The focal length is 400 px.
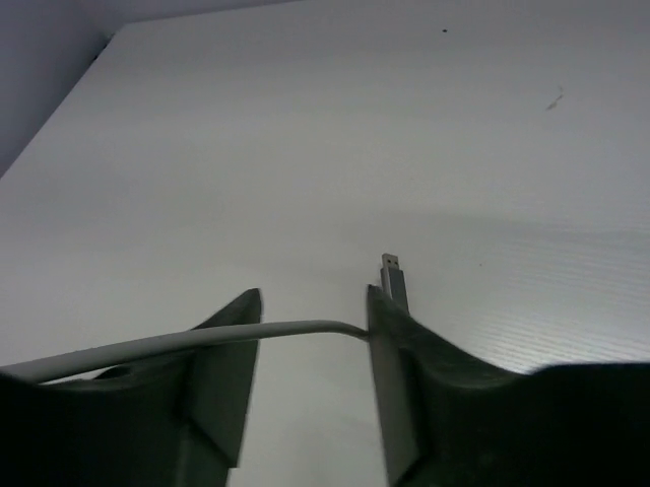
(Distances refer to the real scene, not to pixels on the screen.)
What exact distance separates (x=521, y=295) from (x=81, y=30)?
78.1cm

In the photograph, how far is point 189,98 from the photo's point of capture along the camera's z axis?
485 mm

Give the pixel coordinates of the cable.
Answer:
(203,342)

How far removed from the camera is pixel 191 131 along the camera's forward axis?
1.479 feet

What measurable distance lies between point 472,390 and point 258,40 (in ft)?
1.794

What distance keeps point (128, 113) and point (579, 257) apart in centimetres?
52.5

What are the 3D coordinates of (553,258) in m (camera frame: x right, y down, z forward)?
(0.145, 0.007, 0.256)

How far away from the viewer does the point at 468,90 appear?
1.147ft

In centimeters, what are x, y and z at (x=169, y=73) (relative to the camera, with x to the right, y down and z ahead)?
(-21.1, -23.2, 53.3)

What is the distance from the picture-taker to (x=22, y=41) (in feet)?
1.953

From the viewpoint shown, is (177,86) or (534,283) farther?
(177,86)

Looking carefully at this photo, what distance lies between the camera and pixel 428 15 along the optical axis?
0.420 metres

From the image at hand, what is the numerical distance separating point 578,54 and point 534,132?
9.2 centimetres

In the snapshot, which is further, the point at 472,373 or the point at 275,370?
the point at 275,370

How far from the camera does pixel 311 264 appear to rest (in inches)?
12.25

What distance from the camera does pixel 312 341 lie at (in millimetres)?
279

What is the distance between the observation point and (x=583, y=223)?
26.0cm

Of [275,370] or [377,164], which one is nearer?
[275,370]
